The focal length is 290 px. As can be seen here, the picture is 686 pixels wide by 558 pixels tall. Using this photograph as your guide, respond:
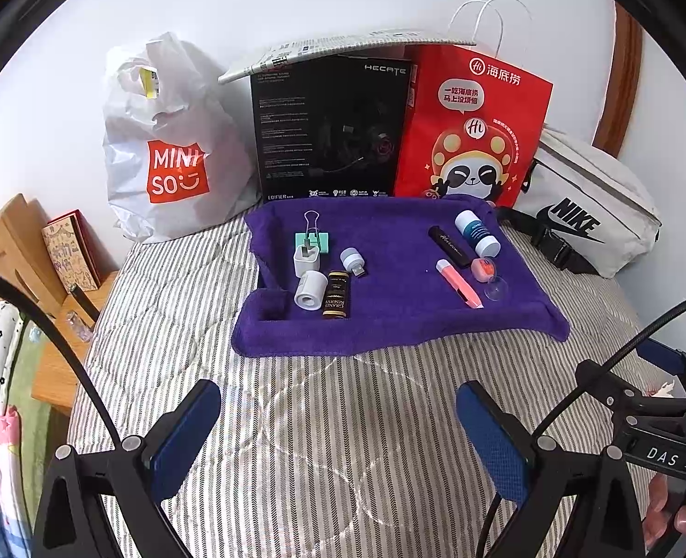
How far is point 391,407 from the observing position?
0.766 feet

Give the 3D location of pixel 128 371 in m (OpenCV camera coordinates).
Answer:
(-0.238, 0.097, 0.235)

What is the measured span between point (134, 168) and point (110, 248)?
410mm

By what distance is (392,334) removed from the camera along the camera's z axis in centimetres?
26.1

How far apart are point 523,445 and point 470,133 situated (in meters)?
0.42

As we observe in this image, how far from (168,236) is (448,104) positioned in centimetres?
44.8

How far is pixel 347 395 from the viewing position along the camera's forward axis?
0.788 ft

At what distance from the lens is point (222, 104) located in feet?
1.03

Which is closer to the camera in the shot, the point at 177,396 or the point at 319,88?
the point at 177,396

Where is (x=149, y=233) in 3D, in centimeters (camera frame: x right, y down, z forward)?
(-29.2, -7.5, 35.5)

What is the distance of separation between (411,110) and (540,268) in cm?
30.9

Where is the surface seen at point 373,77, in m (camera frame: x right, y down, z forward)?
(0.041, -0.267, 0.303)

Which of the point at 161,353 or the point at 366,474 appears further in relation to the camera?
the point at 161,353

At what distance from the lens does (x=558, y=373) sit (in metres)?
0.25

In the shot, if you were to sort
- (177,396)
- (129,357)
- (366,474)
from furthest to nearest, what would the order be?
(129,357) > (177,396) > (366,474)

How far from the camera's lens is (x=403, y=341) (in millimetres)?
270

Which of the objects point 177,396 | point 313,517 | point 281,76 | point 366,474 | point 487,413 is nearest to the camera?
point 487,413

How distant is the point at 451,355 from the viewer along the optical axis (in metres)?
0.27

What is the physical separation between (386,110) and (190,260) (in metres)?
0.34

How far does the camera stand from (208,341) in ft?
0.89

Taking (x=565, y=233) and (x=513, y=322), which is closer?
(x=513, y=322)

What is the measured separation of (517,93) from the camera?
0.30 metres

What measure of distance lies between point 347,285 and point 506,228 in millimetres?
327
